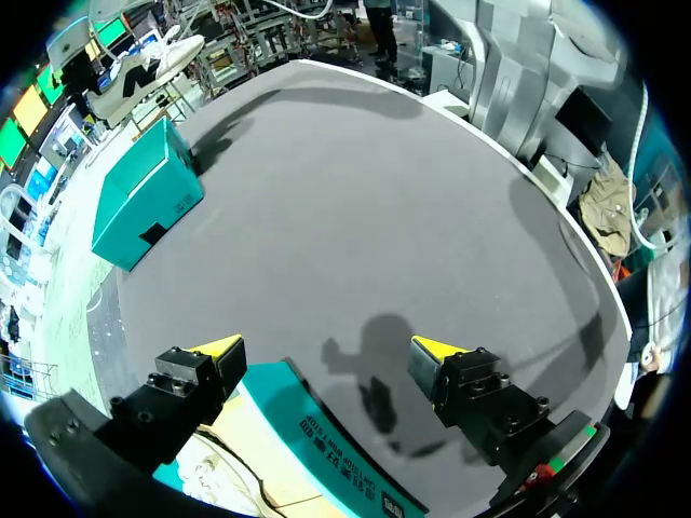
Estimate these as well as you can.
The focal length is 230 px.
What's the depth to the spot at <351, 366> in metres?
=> 0.287 meters.
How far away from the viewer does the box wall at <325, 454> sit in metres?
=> 0.170 meters.
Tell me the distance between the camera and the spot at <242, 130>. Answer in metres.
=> 0.540 meters.
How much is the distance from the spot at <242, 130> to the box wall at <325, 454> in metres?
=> 0.729 meters.
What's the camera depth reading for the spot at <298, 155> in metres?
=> 0.453 meters.
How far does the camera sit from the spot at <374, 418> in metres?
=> 0.254 meters.
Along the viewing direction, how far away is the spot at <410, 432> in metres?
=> 0.237 meters.
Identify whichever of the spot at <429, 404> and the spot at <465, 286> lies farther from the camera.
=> The spot at <465, 286>.
